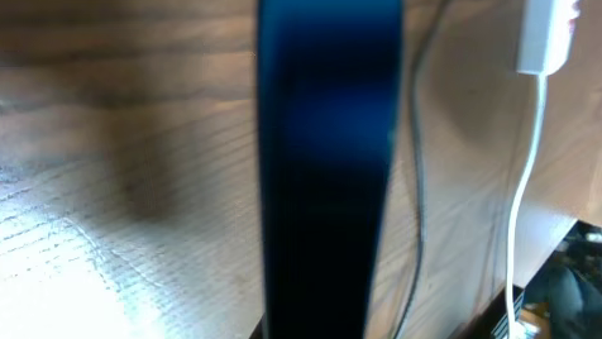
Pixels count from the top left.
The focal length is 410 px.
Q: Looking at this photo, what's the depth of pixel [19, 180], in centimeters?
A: Approx. 13.4cm.
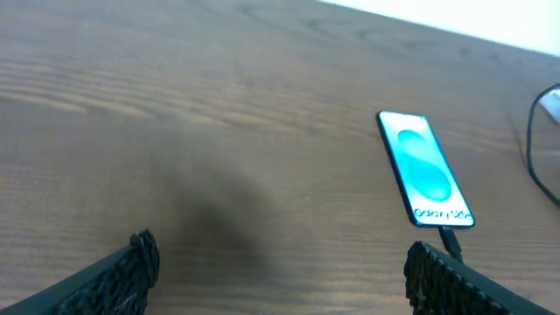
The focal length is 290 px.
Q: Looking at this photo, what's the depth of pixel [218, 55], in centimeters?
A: Approx. 36.3cm.
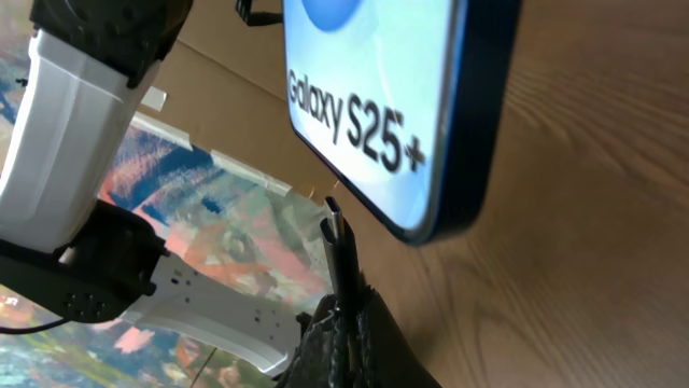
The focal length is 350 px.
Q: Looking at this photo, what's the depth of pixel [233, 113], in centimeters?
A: Approx. 88.1cm.
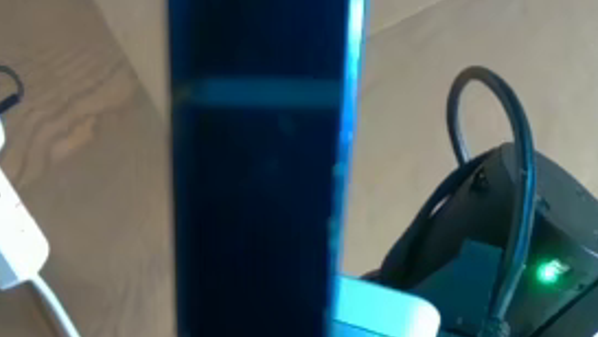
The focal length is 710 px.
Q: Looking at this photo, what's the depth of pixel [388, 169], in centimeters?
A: Approx. 92.5cm.
